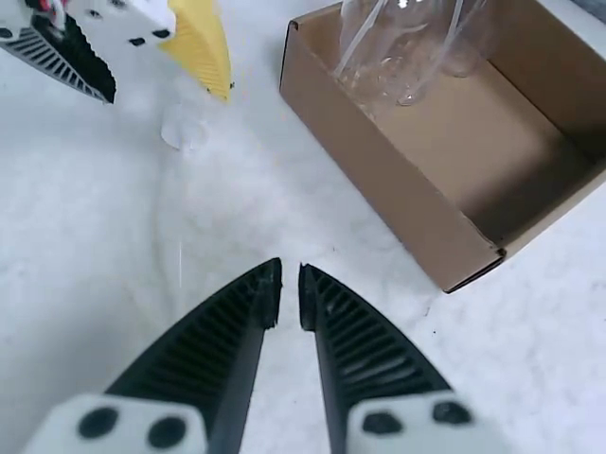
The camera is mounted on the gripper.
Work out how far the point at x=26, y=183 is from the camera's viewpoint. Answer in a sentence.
Relative to the camera, the point at x=26, y=183 sits at a depth of 21.5 cm.
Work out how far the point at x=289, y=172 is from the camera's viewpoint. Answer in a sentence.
Relative to the camera, the point at x=289, y=172 sits at a depth of 25.1 cm.
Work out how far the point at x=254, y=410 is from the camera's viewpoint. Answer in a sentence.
Relative to the camera, the point at x=254, y=410 sits at a depth of 18.6 cm.
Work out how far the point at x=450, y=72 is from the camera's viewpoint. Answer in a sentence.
Relative to the camera, the point at x=450, y=72 sits at a depth of 31.3 cm.
